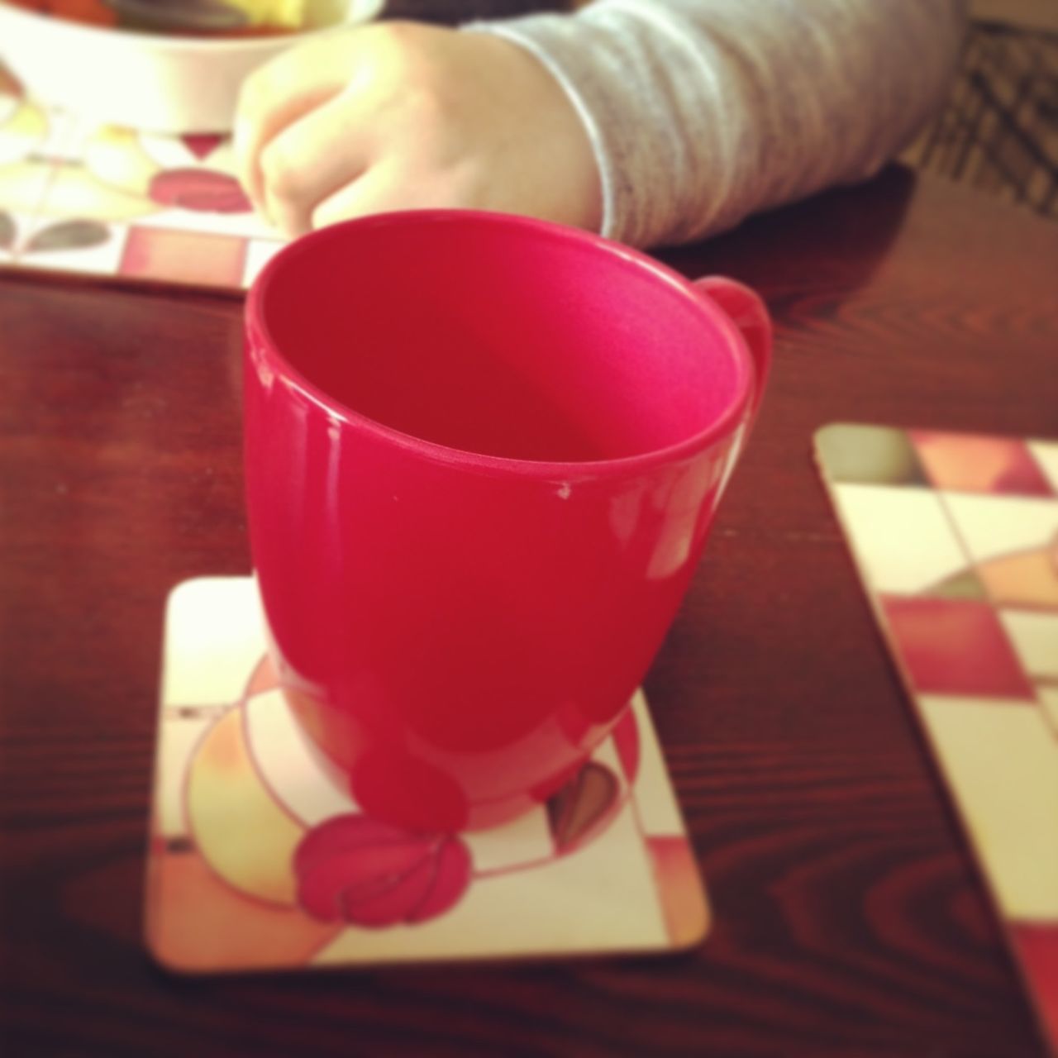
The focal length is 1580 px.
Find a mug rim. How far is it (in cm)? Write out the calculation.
Pixel: (484, 458)
Endpoints: (248, 310), (747, 386)
Size in the image = √((747 - 248)² + (386 - 310)²) = 505 px
Actual size ≈ 8.2 cm
Distance from the camera = focal length · actual size / size in the image = 1580 · 8.2 / 505 = 25.7 cm
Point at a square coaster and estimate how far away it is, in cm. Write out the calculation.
Pixel: (362, 869)
Endpoints: (154, 785), (709, 912)
Size in the image = √((709 - 154)² + (912 - 785)²) = 569 px
Actual size ≈ 10.5 cm
Distance from the camera = focal length · actual size / size in the image = 1580 · 10.5 / 569 = 29.2 cm
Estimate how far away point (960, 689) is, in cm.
34.2
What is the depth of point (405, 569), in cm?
24.8
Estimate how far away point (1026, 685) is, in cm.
34.7
